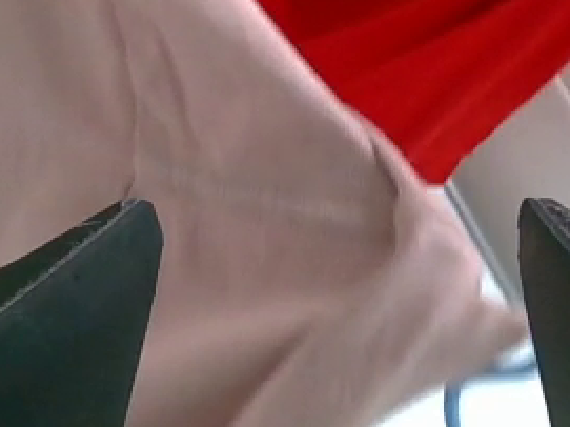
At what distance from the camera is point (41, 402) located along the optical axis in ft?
0.34

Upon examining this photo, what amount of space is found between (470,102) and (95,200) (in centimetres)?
37.1

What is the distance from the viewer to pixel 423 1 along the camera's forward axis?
57.2 centimetres

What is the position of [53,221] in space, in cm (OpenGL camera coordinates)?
(-6.3, -0.2, -23.3)

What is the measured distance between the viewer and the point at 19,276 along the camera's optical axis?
4.28 inches

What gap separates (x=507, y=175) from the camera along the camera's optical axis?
84.2cm

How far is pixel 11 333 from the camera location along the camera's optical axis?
0.09 metres

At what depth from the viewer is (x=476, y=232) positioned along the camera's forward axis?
85.3 centimetres

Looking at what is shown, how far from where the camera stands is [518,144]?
827mm

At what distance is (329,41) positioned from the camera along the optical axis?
649 mm

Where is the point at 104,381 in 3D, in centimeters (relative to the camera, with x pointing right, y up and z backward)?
(-2.6, -2.4, -12.5)

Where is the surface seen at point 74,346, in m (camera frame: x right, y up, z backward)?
(-0.027, -0.017, -0.113)

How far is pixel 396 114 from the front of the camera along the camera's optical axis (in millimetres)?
572
